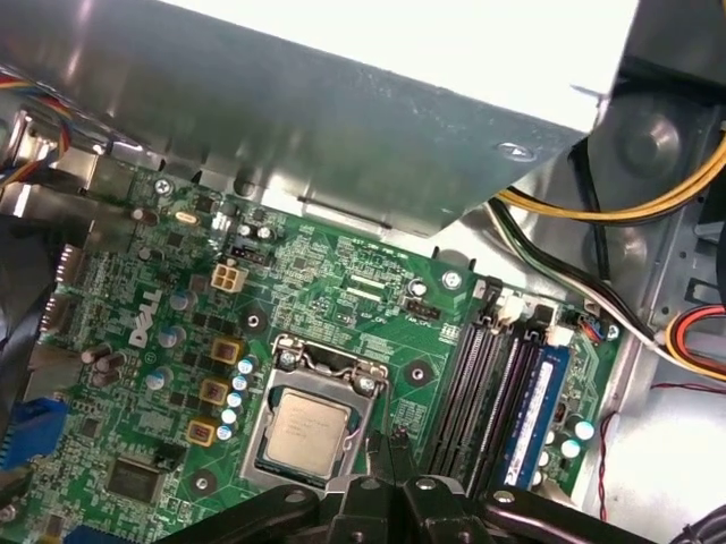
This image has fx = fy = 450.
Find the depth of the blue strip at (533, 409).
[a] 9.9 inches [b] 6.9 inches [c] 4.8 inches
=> [b] 6.9 inches
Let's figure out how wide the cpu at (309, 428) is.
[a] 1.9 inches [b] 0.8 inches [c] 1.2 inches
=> [c] 1.2 inches
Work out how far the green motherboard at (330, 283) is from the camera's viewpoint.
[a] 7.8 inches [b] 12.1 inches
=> [a] 7.8 inches
